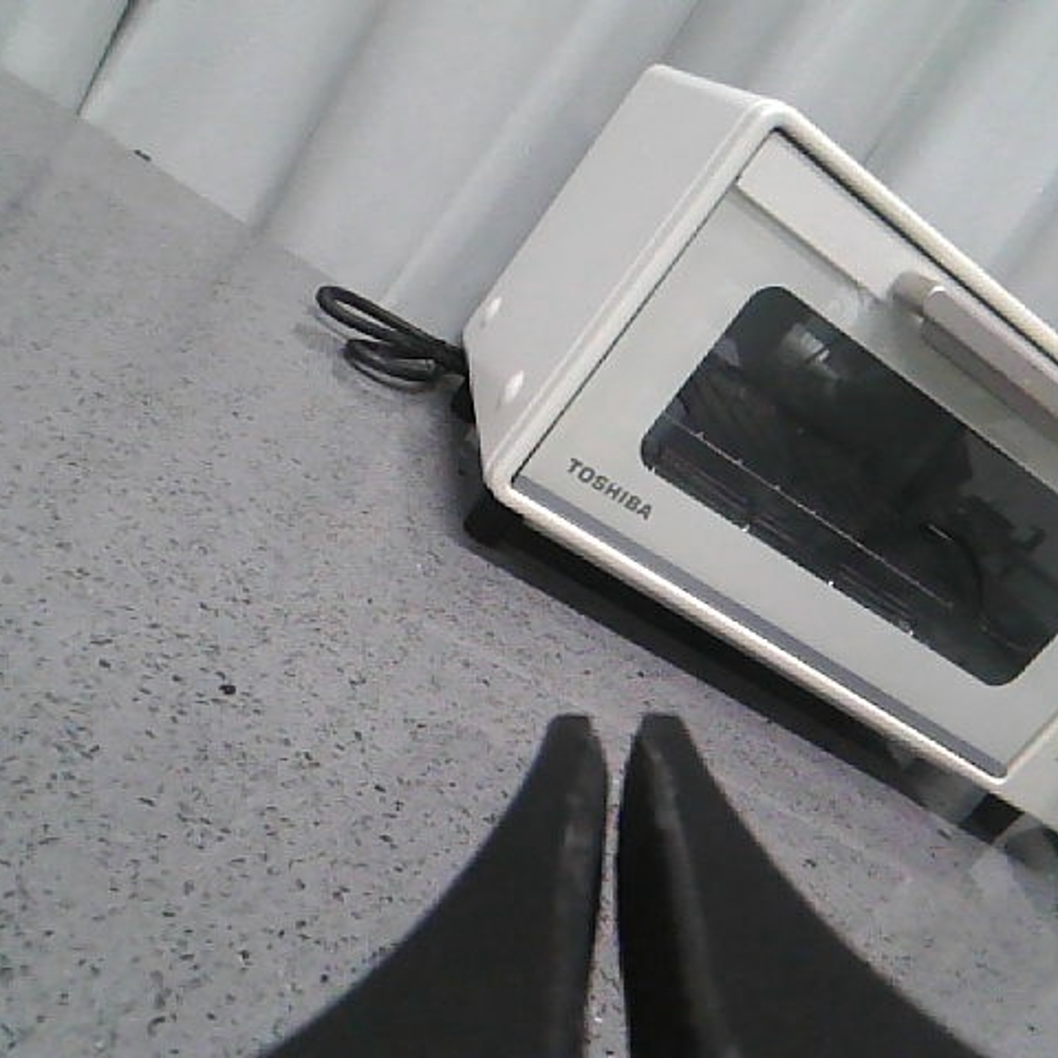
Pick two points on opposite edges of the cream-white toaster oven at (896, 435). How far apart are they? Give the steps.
True size ≈ 17.5 cm
Edge pixels: (726, 637), (1012, 299)
Size in the image = √((1012 - 726)² + (637 - 299)²) = 443 px
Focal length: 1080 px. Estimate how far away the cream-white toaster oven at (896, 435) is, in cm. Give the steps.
Depth = focal length · true size / size in the image = 1080 · 17.5 / 443 = 42.7 cm
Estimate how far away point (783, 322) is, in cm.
41.2
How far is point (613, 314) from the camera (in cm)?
39.8
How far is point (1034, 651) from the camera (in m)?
0.499
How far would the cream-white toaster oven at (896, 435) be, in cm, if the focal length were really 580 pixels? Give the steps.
Depth = focal length · true size / size in the image = 580 · 17.5 / 443 = 22.9 cm
